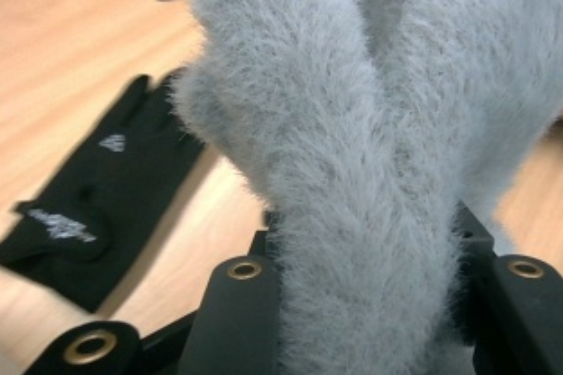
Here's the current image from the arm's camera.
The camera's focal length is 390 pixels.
the black glove longest visible dimension: 17.9 cm
depth reading for the black glove: 28.0 cm
the black glove width, estimated: 8.7 cm
